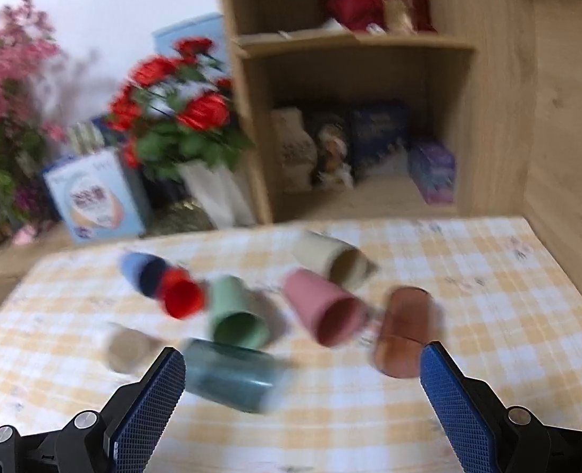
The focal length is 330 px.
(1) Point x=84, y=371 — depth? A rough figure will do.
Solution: 40 centimetres.
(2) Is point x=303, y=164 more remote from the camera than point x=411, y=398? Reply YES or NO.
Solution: YES.
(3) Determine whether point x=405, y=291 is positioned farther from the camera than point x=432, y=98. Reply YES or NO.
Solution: NO.
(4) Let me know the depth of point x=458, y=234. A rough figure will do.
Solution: 56 centimetres.
